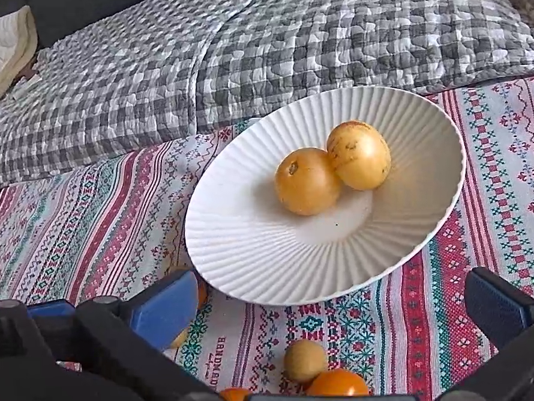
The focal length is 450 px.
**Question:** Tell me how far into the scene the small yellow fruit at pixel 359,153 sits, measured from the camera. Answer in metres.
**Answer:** It's roughly 0.307 metres from the lens.

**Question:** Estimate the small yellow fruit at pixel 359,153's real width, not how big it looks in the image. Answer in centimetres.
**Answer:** About 4.0 centimetres.

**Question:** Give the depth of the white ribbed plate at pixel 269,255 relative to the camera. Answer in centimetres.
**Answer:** About 31.0 centimetres from the camera.

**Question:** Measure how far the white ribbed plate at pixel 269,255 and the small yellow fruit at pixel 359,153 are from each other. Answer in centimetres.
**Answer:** Roughly 9.6 centimetres in a straight line.

